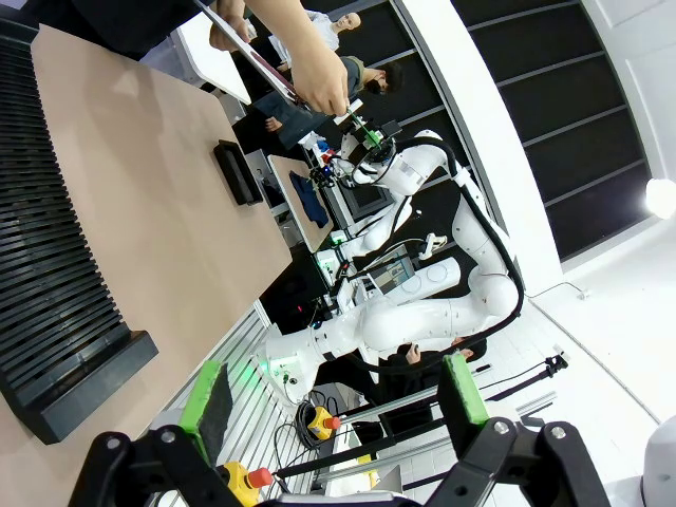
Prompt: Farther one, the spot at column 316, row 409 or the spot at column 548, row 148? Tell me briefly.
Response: I'd go with the spot at column 548, row 148.

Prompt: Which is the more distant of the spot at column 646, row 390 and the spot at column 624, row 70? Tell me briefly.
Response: The spot at column 624, row 70 is farther.

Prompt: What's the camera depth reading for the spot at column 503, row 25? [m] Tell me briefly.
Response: 4.07 m.

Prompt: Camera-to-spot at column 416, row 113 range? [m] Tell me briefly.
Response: The depth is 4.64 m.

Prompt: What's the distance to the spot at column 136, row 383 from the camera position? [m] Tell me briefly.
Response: Looks like 0.39 m.

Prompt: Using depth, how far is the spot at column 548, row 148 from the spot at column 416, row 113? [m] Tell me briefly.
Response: The distance is about 1.86 m.

